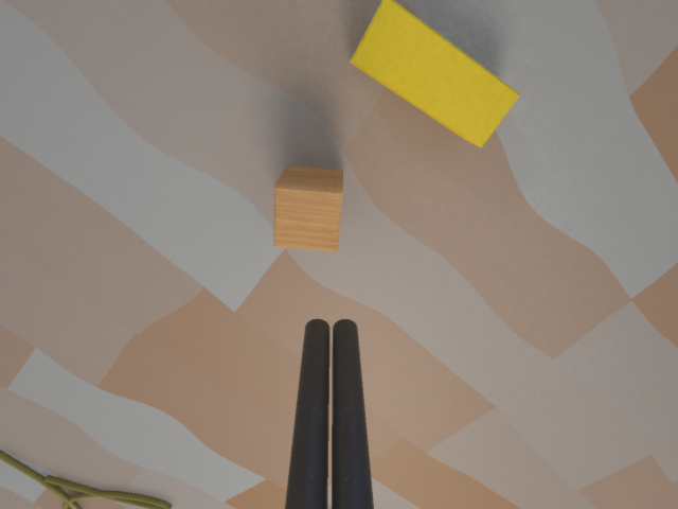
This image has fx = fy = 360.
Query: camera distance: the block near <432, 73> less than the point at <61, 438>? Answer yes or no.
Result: Yes.
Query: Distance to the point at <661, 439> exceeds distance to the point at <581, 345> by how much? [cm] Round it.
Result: 4 cm.
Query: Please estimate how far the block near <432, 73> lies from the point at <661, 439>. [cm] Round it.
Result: 33 cm.
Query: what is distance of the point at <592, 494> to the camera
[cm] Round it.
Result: 31 cm.
